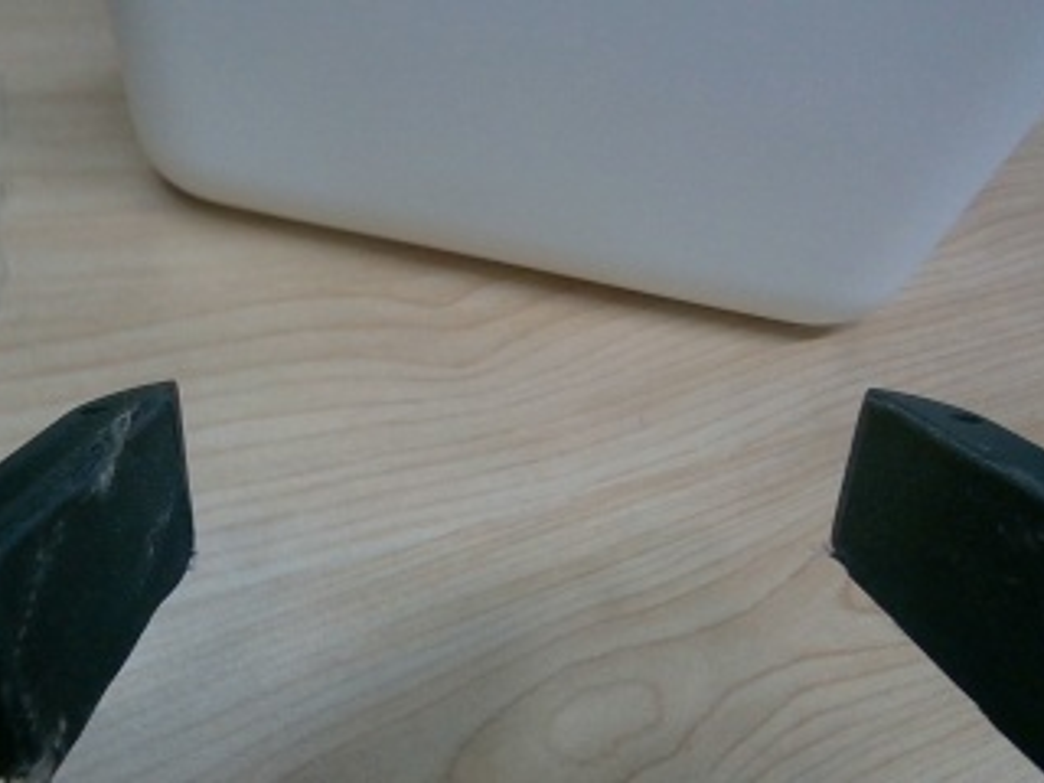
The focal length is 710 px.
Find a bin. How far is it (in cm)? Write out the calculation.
Position in the image: (605, 148)
Edges: (154, 163), (999, 163)
Size in the image = 999 - 154 = 845 px
Real size ≈ 22.8 cm
Distance from the camera = focal length · real size / size in the image = 710 · 22.8 / 845 = 19.2 cm
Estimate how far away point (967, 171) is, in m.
0.18
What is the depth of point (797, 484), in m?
0.18
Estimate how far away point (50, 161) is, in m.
0.24
